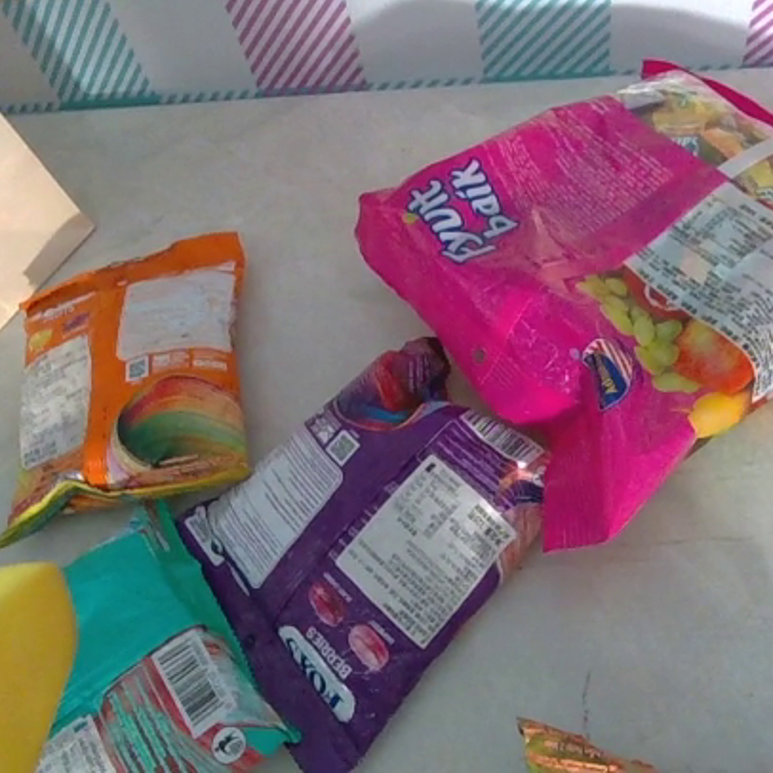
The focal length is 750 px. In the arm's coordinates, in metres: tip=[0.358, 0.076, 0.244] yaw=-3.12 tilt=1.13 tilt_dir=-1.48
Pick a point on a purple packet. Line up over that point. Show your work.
Purple packet: at (372, 554)
Where the gripper would land: below the image
Error right in the image ≈ -0.054 m
Error up in the image ≈ 0.081 m
Image right, in the arm's axes = (cos(yaw), sin(yaw)) = (cos(-3.12), sin(-3.12)) = (-1.000, -0.022)
Image up, in the arm's axes = (-sin(yaw), cos(yaw)) = (0.022, -1.000)
Move = error right * image right + error up * image up = -0.054 * (-1.000, -0.022) + 0.081 * (0.022, -1.000) = (0.056, -0.080) m
New position = tip + move = (0.358, 0.076) + (0.056, -0.080) = (0.414, -0.004) m
Length of the move = sqrt(0.056^2 + (-0.080)^2) = 0.098 m
Lined up to begin with (within 0.02 m)? 0.098 >= 0.02, so no
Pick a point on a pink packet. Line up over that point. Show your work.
Pink packet: at (629, 297)
Where the gripper would land: below the image
Error right in the image ≈ 0.061 m
Error up in the image ≈ 0.180 m
Image right, in the arm's axes = (cos(yaw), sin(yaw)) = (cos(-3.12), sin(-3.12)) = (-1.000, -0.022)
Image up, in the arm's axes = (-sin(yaw), cos(yaw)) = (0.022, -1.000)
Move = error right * image right + error up * image up = 0.061 * (-1.000, -0.022) + 0.180 * (0.022, -1.000) = (-0.057, -0.181) m
New position = tip + move = (0.358, 0.076) + (-0.057, -0.181) = (0.301, -0.105) m
Length of the move = sqrt((-0.057)^2 + (-0.181)^2) = 0.190 m
Lined up to begin with (within 0.02 m)? 0.190 >= 0.02, so no
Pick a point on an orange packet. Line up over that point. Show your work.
Orange packet: at (136, 383)
Where the gripper would land: below the image
Error right in the image ≈ -0.173 m
Error up in the image ≈ 0.169 m
Image right, in the arm's axes = (cos(yaw), sin(yaw)) = (cos(-3.12), sin(-3.12)) = (-1.000, -0.022)
Image up, in the arm's axes = (-sin(yaw), cos(yaw)) = (0.022, -1.000)
Move = error right * image right + error up * image up = -0.173 * (-1.000, -0.022) + 0.169 * (0.022, -1.000) = (0.177, -0.165) m
New position = tip + move = (0.358, 0.076) + (0.177, -0.165) = (0.535, -0.089) m
Length of the move = sqrt(0.177^2 + (-0.165)^2) = 0.242 m
Lined up to begin with (within 0.02 m)? 0.242 >= 0.02, so no
